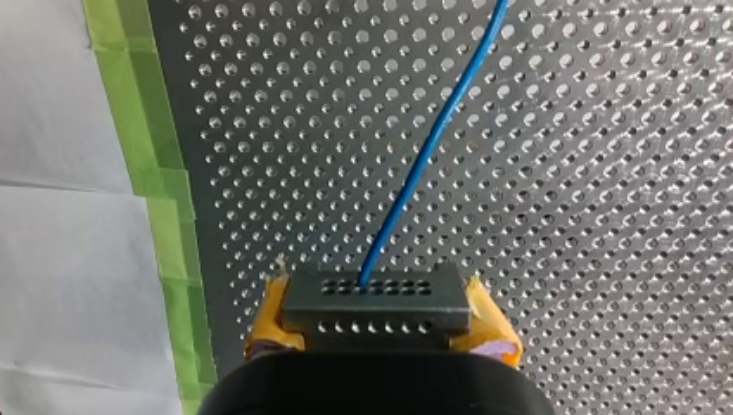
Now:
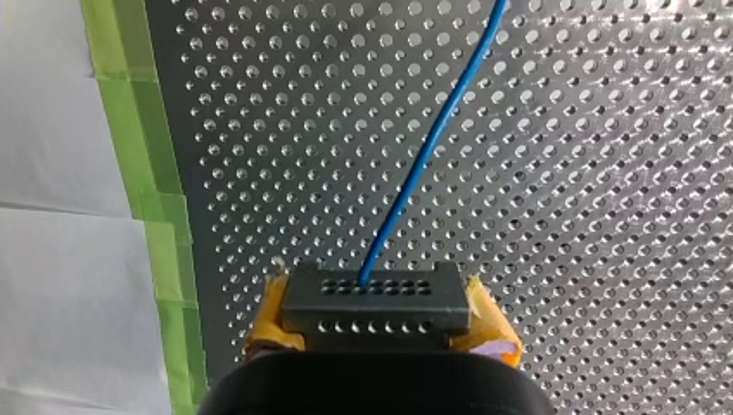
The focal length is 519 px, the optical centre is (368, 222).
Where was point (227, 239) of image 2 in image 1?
[230, 215]
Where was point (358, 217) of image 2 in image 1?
[363, 190]
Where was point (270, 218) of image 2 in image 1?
[274, 193]
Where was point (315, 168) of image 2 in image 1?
[318, 140]
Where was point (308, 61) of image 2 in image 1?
[310, 28]
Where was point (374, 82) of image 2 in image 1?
[378, 49]
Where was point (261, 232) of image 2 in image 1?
[265, 208]
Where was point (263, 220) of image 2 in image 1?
[267, 195]
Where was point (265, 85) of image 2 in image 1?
[266, 54]
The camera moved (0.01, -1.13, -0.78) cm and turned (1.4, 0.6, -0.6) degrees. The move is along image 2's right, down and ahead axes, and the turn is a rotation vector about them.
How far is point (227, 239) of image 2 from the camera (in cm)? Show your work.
In image 1: (230, 215)
Lens distortion: small
Without the rotation = (230, 215) rotated by (-1.4, -0.6, 0.6) degrees = (224, 226)
Parallax in y = 226 - 239 = -13 px
Pixels from centre = 226 - 222 = 4 px
Depth = (focal length · move down - pixels from centre · move ahead) / parallax = (519 · (-1.13) - 4 · (-0.78)) / (-13) = (-586.47 - (-3.12)) / (-13) = -583.35 / (-13) = 44.9 cm
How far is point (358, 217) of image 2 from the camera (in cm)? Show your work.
In image 1: (363, 190)
Lens distortion: small
Without the rotation = (363, 190) rotated by (-1.4, -0.6, 0.6) degrees = (358, 203)
Parallax in y = 203 - 217 = -14 px
Pixels from centre = 203 - 222 = -19 px
Depth = (focal length · move down - pixels from centre · move ahead) / parallax = (519 · (-1.13) - (-19) · (-0.78)) / (-14) = (-586.47 - 14.82) / (-14) = -601.29 / (-14) = 42.9 cm
